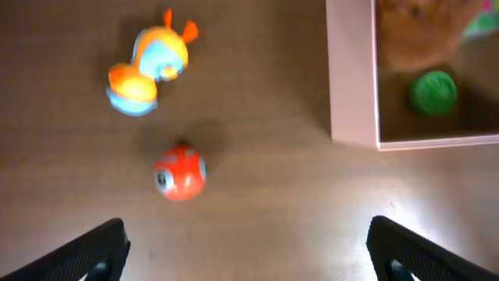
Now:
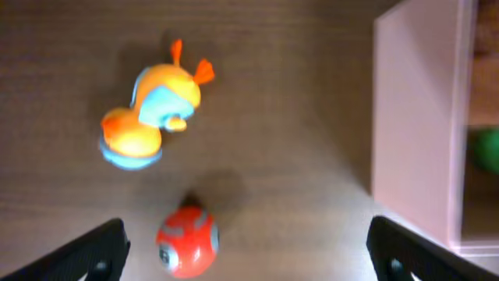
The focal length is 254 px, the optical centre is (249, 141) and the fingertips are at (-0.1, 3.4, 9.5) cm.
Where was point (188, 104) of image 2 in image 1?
[178, 57]
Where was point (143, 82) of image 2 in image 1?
[141, 40]
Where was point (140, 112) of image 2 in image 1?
[140, 63]
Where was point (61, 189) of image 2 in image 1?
[72, 138]
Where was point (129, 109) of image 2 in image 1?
[131, 63]
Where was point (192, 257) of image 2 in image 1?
[184, 182]
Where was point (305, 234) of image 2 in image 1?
[279, 171]
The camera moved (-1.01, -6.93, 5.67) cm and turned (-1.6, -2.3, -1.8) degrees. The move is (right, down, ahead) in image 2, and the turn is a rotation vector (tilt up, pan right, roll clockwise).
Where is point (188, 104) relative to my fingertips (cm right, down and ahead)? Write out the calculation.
In image 1: (178, 57)
Lens distortion: small
Corrected for the turn = (178, 57) rotated by (1.6, 2.3, 1.8) degrees = (191, 48)
Parallax in y = 48 − 104 = -56 px
Pixels from centre = 48 − 141 = -93 px
Depth = (focal length × move down − pixels from centre × move ahead) ÷ parallax = (254 × (-6.93) − (-93) × 5.67) ÷ (-56) = (-1760.22 − (-527.31)) ÷ (-56) = -1232.91 ÷ (-56) = 22.0 cm
Right of the camera = (x − centre x) × depth ÷ focal length = (188 − 249) × 22.0 ÷ 254 = -5.3 cm
Down from the camera = (y − centre y) × depth ÷ focal length = (104 − 141) × 22.0 ÷ 254 = -3.2 cm
From the fingertips = (right, down, depth) − fingertips = (-5.3, -3.2, 22.0) − (-0.1, 3.4, 9.5) = (-5.2, -6.6, 12.5) cm
Would the fingertips close on that exact spot? no
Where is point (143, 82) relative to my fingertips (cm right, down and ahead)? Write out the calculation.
In image 1: (141, 40)
Lens distortion: small
Corrected for the turn = (141, 40) rotated by (1.6, 2.3, 1.8) degrees = (155, 30)
Parallax in y = 30 − 82 = -52 px
Pixels from centre = 30 − 141 = -111 px
Depth = (focal length × move down − pixels from centre × move ahead) ÷ parallax = (254 × (-6.93) − (-111) × 5.67) ÷ (-52) = (-1760.22 − (-629.37)) ÷ (-52) = -1130.85 ÷ (-52) = 21.7 cm
Right of the camera ≈ -9.2 cm
Down from the camera ≈ -5.1 cm
From the fingertips = (right, down, depth) − fingertips = (-9.2, -5.1, 21.7) − (-0.1, 3.4, 9.5) = (-9.1, -8.5, 12.2) cm
Would the fingertips close on that exact spot? no
